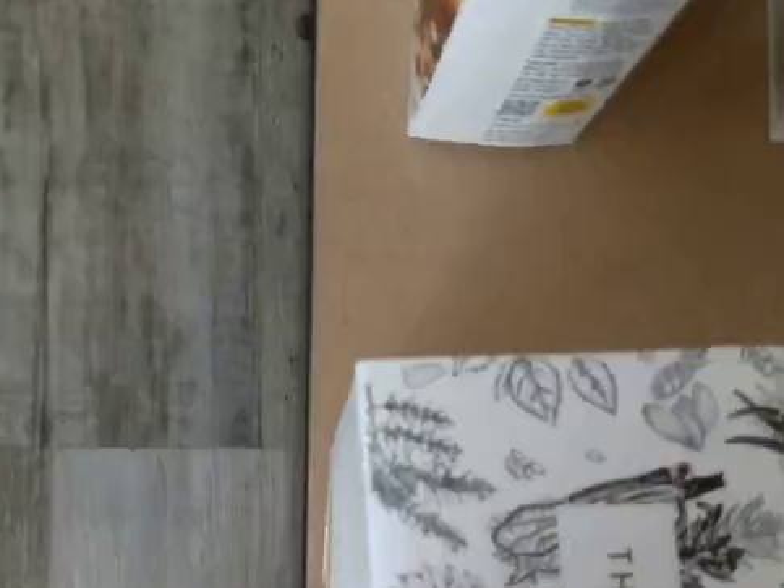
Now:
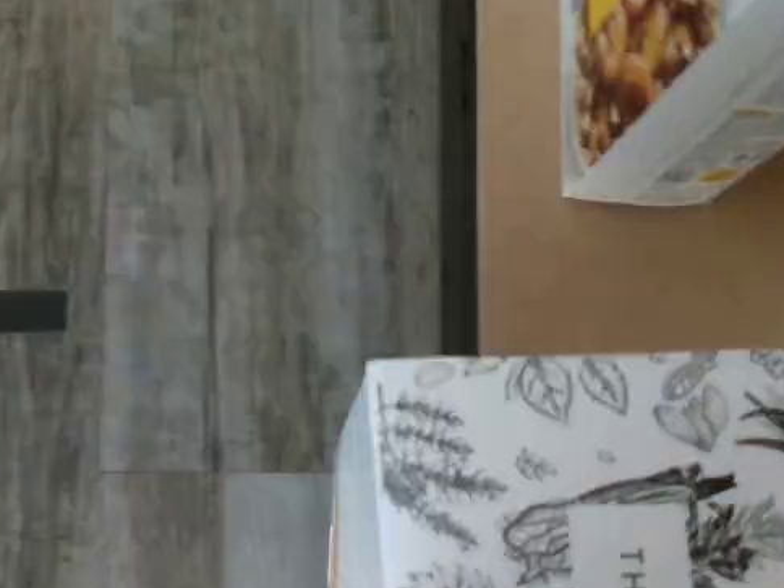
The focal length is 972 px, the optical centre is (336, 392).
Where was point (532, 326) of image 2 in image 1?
[369, 283]
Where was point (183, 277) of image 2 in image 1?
[13, 231]
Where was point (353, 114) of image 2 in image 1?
[210, 50]
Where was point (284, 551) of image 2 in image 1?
[119, 535]
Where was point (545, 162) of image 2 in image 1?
[389, 97]
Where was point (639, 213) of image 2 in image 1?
[495, 155]
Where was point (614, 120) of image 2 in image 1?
[434, 38]
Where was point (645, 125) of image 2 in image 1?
[457, 42]
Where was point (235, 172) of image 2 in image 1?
[75, 115]
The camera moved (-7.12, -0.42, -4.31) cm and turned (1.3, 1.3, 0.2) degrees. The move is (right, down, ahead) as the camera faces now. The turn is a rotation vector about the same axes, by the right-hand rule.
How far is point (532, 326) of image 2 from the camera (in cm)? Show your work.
In image 1: (369, 283)
Lens distortion: small
Corrected for the turn = (369, 283) rotated by (-1.3, -1.3, -0.2) degrees = (347, 305)
Parallax in x = 347 − 532 = -185 px
Pixels from centre = 347 − 336 = 11 px
Depth = (focal length × move right − pixels from centre × move ahead) / parallax = (972 × (-7.12) − 11 × (-4.31)) / (-185) = (-6920.64 − (-47.41)) / (-185) = -6873.23 / (-185) = 37.2 cm
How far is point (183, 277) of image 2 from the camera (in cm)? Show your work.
In image 1: (13, 231)
Lens distortion: small
Corrected for the turn = (13, 231) rotated by (-1.3, -1.3, -0.2) degrees = (-11, 254)
Parallax in x = -11 − 183 = -194 px
Pixels from centre = -11 − 336 = -347 px
Depth = (focal length × move right − pixels from centre × move ahead) / parallax = (972 × (-7.12) − (-347) × (-4.31)) / (-194) = (-6920.64 − 1495.57) / (-194) = -8416.21 / (-194) = 43.4 cm
